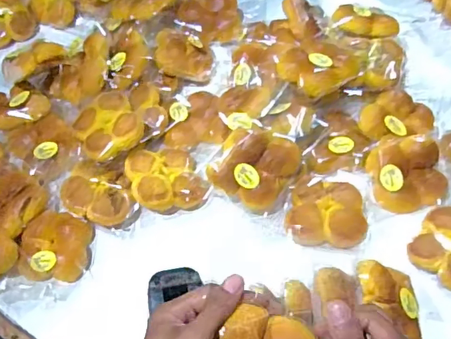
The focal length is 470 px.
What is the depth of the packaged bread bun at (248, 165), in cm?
71.1
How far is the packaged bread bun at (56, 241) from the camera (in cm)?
72.5
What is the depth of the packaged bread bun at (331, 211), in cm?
71.3
